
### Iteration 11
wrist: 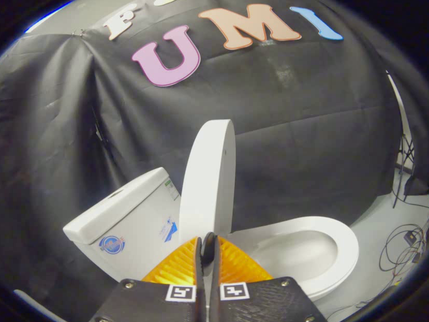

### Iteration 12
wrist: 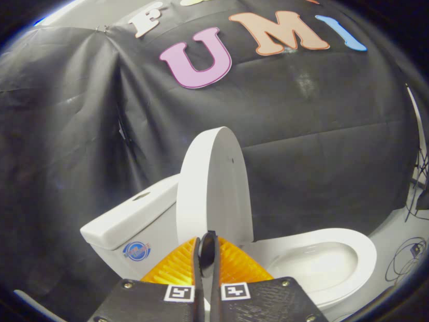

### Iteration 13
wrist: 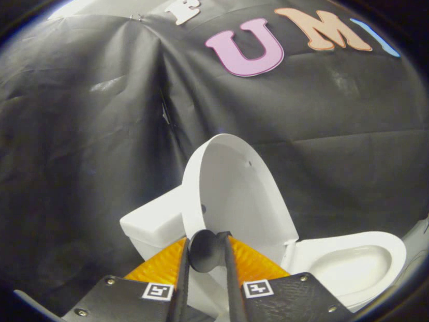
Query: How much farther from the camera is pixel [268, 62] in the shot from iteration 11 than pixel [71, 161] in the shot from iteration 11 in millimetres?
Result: ~93 mm
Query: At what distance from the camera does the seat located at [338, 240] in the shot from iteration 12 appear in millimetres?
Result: ~315 mm
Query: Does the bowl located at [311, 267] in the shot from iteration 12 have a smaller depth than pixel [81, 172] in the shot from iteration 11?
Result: yes
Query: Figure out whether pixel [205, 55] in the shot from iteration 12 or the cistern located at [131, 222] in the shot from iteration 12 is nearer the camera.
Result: the cistern located at [131, 222] in the shot from iteration 12
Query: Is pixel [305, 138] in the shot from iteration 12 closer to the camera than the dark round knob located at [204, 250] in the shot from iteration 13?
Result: no
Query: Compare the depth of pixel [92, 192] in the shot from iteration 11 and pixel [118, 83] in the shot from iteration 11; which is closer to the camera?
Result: pixel [92, 192] in the shot from iteration 11
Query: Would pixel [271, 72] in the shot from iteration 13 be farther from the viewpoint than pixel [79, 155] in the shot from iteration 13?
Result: yes
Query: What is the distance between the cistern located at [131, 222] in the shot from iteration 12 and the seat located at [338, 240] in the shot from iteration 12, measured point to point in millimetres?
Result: ~493 mm
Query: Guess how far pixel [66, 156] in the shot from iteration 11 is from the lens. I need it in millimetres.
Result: ~433 mm
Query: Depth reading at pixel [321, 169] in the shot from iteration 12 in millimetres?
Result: ~561 mm
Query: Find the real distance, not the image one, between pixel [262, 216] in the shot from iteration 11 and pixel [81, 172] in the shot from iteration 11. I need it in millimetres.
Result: ~788 mm
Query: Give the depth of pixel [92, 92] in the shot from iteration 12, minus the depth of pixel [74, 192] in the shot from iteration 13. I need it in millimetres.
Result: 177 mm
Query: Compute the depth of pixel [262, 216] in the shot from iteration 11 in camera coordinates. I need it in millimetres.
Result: ~717 mm
